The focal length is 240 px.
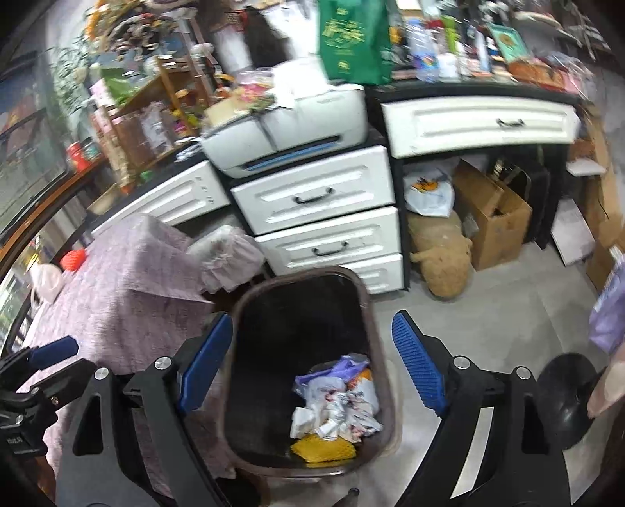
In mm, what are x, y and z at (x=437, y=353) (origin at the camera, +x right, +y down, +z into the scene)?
(47, 39, 77)

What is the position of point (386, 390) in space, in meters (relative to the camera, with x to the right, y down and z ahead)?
(0.075, 0.142, 0.211)

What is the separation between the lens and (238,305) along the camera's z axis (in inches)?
14.67

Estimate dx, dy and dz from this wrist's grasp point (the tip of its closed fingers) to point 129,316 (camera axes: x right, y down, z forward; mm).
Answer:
(-214, 38, 81)

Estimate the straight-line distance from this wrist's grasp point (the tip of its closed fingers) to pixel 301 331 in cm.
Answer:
35.3

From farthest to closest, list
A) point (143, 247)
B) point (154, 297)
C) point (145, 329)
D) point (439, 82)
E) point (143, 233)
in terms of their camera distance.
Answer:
1. point (439, 82)
2. point (143, 233)
3. point (143, 247)
4. point (154, 297)
5. point (145, 329)

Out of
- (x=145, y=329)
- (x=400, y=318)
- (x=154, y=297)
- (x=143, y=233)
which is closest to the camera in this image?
(x=400, y=318)

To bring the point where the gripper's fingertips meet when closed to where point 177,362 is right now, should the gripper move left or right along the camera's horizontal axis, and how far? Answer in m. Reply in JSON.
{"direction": "left", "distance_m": 0.051}

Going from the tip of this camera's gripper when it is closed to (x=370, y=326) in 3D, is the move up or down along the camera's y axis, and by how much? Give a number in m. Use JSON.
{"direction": "down", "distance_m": 0.053}

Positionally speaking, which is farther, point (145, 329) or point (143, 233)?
point (143, 233)

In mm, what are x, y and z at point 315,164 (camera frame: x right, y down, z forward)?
(4, -224, 582)

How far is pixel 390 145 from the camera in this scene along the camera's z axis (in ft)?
1.787

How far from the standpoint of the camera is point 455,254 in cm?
71.7

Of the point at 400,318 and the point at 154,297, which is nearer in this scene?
the point at 400,318

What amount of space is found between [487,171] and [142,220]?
4.298 feet

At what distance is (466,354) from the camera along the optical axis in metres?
0.639

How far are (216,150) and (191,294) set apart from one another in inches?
15.02

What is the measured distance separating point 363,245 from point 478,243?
0.499m

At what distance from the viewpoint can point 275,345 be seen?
1.432 ft

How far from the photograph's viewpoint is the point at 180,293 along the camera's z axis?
31.4 centimetres

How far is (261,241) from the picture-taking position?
74.2 centimetres

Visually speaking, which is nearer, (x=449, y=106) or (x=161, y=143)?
(x=449, y=106)

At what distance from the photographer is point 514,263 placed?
2.605 ft

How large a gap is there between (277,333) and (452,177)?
3.025 ft

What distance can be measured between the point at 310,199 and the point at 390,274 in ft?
1.280

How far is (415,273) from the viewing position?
0.948m

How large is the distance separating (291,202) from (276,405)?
50.9 cm
